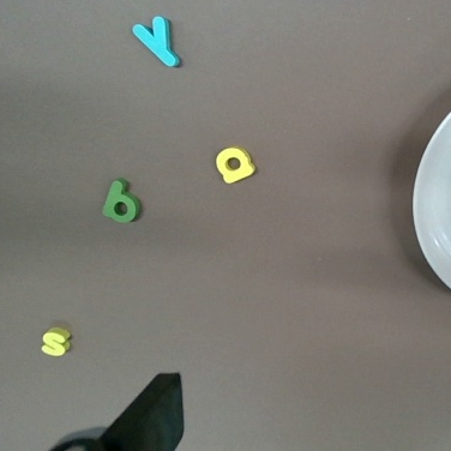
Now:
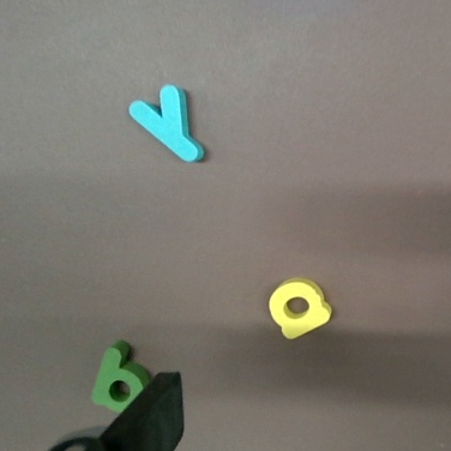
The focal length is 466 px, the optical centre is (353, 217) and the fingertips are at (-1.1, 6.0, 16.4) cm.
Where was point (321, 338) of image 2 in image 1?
[247, 184]
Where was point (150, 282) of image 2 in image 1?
[141, 142]
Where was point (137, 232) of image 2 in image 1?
[134, 109]
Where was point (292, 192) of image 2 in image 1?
[233, 91]
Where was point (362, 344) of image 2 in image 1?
[273, 190]
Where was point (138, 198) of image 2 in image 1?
[136, 87]
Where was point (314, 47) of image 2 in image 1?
[251, 1]
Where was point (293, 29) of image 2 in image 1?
out of view
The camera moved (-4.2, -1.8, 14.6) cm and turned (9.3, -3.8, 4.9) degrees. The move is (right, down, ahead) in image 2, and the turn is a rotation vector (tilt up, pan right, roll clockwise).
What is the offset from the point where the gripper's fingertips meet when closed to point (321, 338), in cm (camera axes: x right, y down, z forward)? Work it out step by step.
Match in image 1: (247, 184)
Lens distortion: small
Corrected for the turn = (247, 184) rotated by (-9.3, 3.8, -4.9) degrees = (280, 267)
Shift in y = 267 - 338 = -71 px
Pixels from centre = 267 - 217 = 50 px
Depth = (focal length * move down - pixels from centre * move ahead) / shift = (466 * (-1.8) - 50 * 14.6) / (-71) = (-838.8 - 730) / (-71) = -1568.8 / (-71) = 22.1 cm
Right of the camera = (x - centre x) * depth / focal length = (321 - 353) * 22.1 / 466 = -1.5 cm
Down from the camera = (y - centre y) * depth / focal length = (338 - 217) * 22.1 / 466 = 5.7 cm
Offset = (right, down, depth) - fingertips = (-1.5, 5.7, 22.1) - (-1.1, 6.0, 16.4) = (-0.4, -0.3, 5.7) cm
Between the fingers? no
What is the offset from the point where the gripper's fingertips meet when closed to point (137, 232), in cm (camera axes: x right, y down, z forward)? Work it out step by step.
Match in image 1: (134, 109)
Lens distortion: small
Corrected for the turn = (134, 109) rotated by (-9.3, 3.8, -4.9) degrees = (170, 205)
Shift in x = 170 - 137 = 33 px
Pixels from centre = 170 - 353 = -183 px
Depth = (focal length * move right - pixels from centre * move ahead) / shift = (466 * (-4.2) - (-183) * 14.6) / 33 = (-1957.2 - (-2671.8)) / 33 = 714.6 / 33 = 21.7 cm
Right of the camera = (x - centre x) * depth / focal length = (137 - 353) * 21.7 / 466 = -10.1 cm
Down from the camera = (y - centre y) * depth / focal length = (232 - 217) * 21.7 / 466 = 0.7 cm
Offset = (right, down, depth) - fingertips = (-10.1, 0.7, 21.7) - (-1.1, 6.0, 16.4) = (-9.0, -5.3, 5.3) cm
Between the fingers? no
